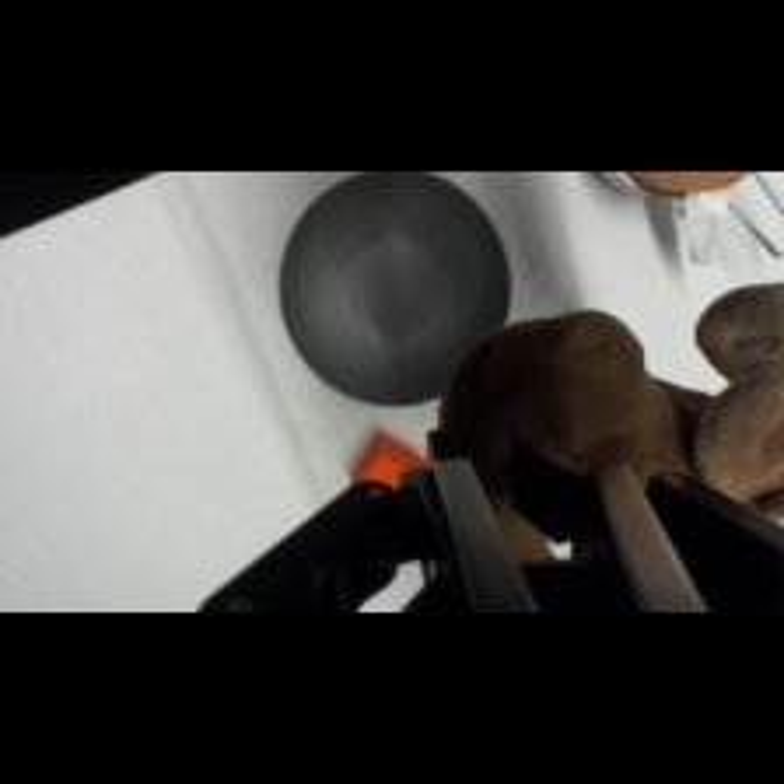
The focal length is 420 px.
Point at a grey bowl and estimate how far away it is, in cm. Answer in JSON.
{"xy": [393, 285], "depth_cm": 37.4}
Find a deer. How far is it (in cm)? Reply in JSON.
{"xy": [579, 393], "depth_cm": 13.8}
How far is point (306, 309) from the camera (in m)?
0.34
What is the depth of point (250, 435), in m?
0.41
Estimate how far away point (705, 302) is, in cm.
39.6
